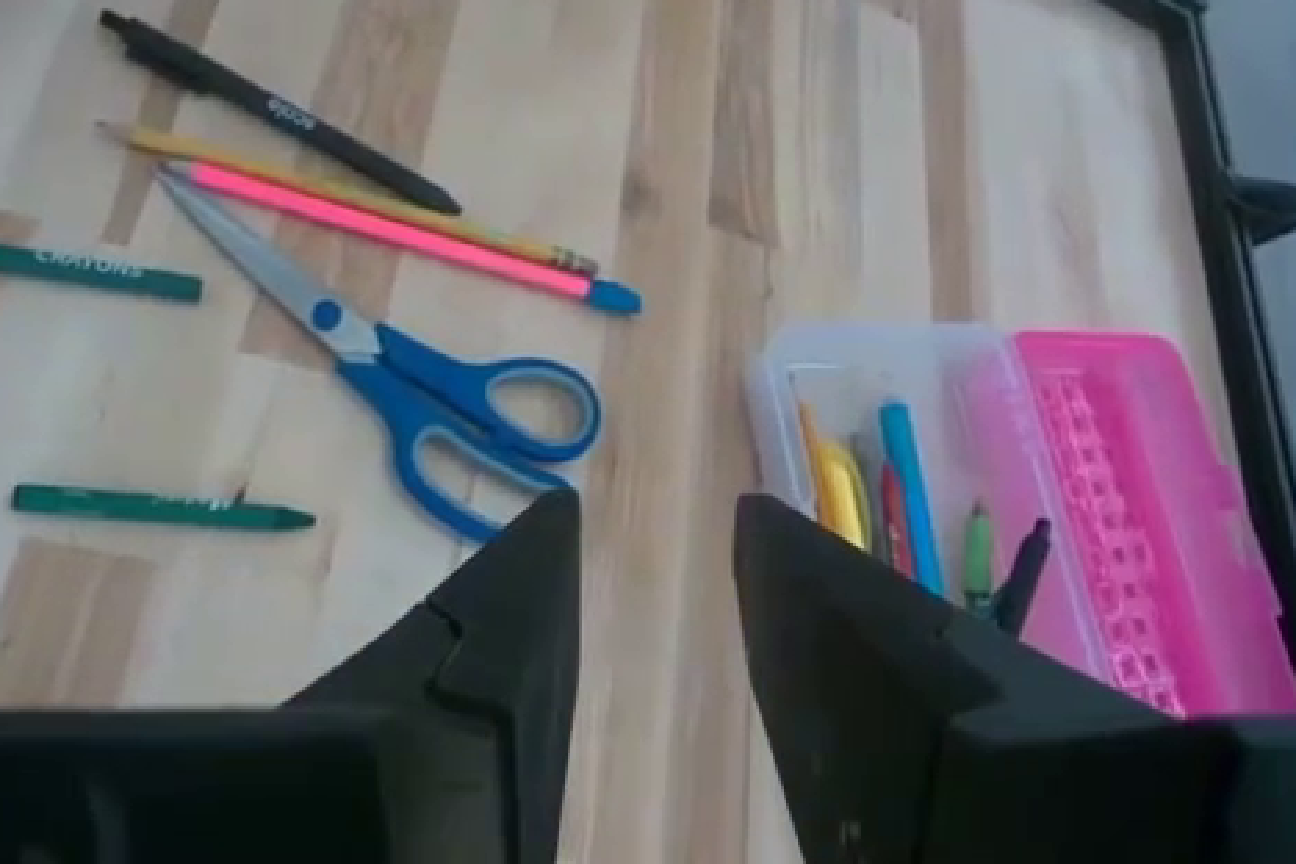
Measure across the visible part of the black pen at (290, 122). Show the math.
Actual size ≈ 14.4 cm
Opposite edges: (102, 22), (458, 212)
Size in pixels = √((458 − 102)² + (212 − 22)²) = 404 px
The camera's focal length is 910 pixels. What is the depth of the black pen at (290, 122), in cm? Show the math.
Distance from the camera = focal length × actual size / size in pixels = 910 × 14.4 / 404 = 32.4 cm
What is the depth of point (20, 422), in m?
0.275
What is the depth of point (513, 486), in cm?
32.9
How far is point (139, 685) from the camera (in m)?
0.265
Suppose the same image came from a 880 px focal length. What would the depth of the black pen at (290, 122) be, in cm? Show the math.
Distance from the camera = focal length × actual size / size in pixels = 880 × 14.4 / 404 = 31.4 cm
